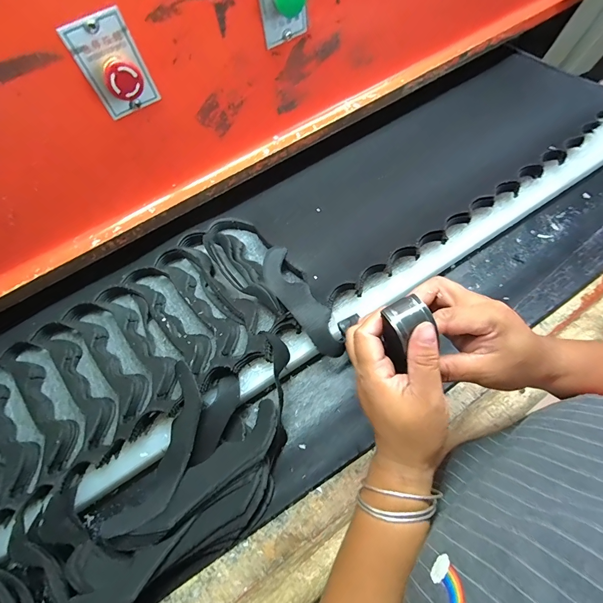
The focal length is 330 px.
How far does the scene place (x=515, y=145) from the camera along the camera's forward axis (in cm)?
68.5

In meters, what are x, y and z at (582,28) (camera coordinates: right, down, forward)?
(0.595, -0.579, 0.705)

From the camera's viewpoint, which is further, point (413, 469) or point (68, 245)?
point (68, 245)

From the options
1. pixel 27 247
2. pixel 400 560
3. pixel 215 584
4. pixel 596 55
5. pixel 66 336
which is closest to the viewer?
pixel 400 560

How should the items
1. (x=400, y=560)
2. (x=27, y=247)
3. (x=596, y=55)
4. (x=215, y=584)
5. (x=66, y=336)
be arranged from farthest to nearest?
(x=596, y=55)
(x=66, y=336)
(x=27, y=247)
(x=215, y=584)
(x=400, y=560)

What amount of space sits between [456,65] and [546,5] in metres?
0.268

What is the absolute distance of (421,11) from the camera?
1.715 feet

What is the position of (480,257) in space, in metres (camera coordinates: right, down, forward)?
(0.295, -0.073, 0.548)

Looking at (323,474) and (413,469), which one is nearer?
(413,469)

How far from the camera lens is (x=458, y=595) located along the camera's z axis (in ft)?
0.608

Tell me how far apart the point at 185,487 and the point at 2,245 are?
374 millimetres

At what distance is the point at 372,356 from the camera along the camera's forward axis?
0.266 metres

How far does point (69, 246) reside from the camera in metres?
0.466

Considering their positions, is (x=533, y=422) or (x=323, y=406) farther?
(x=323, y=406)

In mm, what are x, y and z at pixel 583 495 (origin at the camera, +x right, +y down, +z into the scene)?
(161, 110, 189)

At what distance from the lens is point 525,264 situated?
21.08 inches

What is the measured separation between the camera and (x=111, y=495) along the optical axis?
432 millimetres

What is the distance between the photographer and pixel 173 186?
1.613 ft

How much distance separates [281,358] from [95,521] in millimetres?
309

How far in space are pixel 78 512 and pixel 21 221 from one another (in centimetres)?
36.0

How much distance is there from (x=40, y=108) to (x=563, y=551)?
1.782 ft

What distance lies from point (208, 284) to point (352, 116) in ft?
1.243

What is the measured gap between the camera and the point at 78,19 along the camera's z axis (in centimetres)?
31.1
